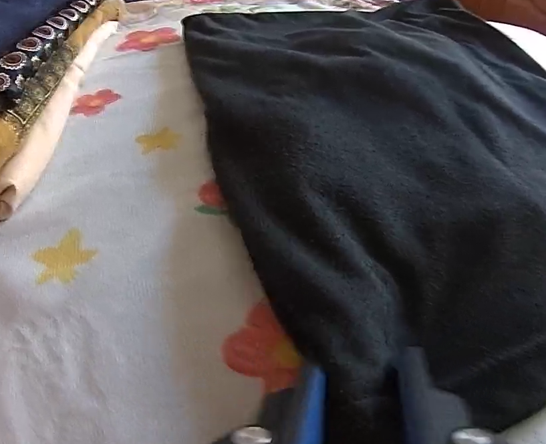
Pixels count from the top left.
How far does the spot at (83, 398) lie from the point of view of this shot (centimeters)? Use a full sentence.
The picture puts the spot at (83, 398) at a depth of 11.5 centimeters.
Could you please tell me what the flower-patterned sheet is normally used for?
Covering a bed
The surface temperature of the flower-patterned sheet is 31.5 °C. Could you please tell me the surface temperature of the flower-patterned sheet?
The surface temperature of the sheet is 31.5 °C.
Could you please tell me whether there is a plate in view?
No, there is no plate in view.
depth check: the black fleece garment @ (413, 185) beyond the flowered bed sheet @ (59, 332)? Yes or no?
yes
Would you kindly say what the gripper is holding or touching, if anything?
The black fabric
